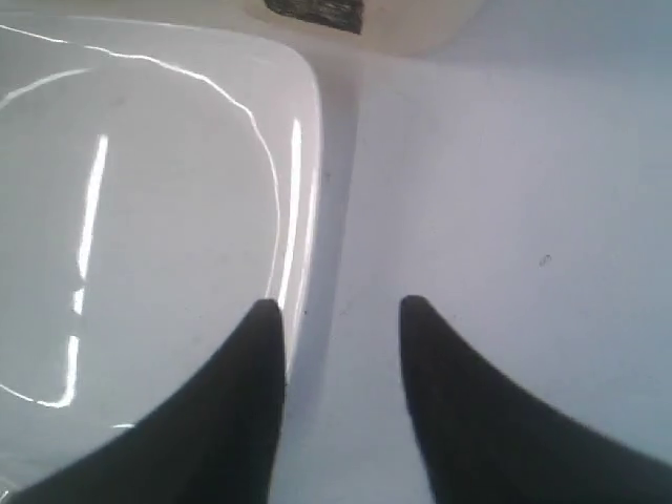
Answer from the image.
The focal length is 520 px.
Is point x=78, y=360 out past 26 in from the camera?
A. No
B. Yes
A

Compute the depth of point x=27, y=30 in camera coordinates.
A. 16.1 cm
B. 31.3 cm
B

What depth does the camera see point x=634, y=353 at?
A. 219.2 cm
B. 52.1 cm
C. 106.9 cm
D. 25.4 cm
D

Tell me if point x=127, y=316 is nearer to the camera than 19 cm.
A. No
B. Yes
A

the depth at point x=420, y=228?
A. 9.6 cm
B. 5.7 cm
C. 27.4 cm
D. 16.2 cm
C

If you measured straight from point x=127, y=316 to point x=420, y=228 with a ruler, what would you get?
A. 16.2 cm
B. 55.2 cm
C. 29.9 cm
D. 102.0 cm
A

